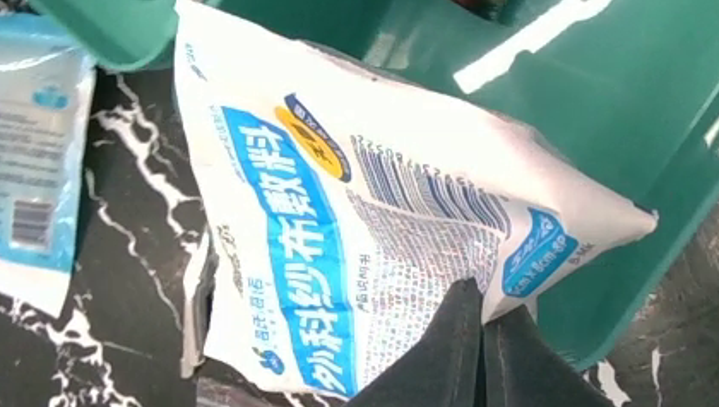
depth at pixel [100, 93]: 15.9 inches.
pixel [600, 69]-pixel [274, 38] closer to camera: Pixel [274, 38].
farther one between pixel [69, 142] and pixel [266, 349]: Pixel [69, 142].
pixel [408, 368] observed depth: 3.8 inches.
